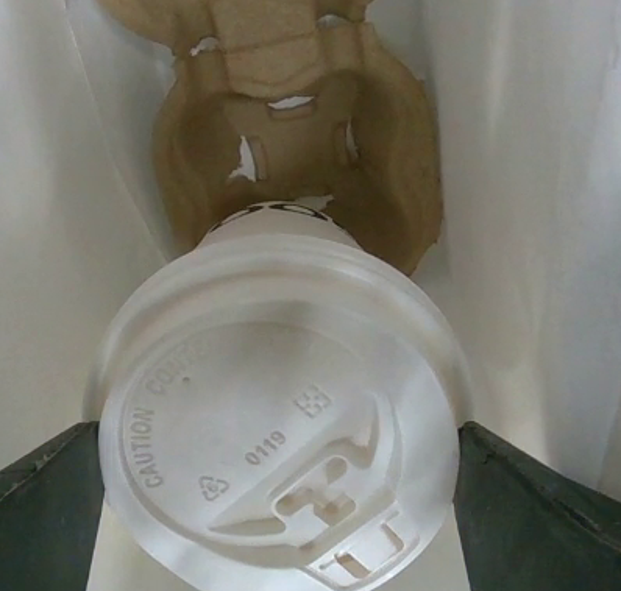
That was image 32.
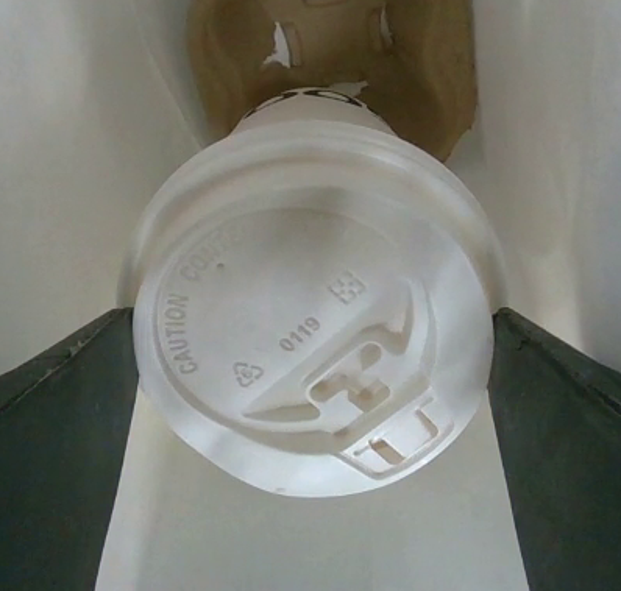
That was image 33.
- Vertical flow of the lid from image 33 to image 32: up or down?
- Down
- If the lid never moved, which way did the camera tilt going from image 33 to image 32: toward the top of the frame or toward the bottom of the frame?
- Toward the top of the frame
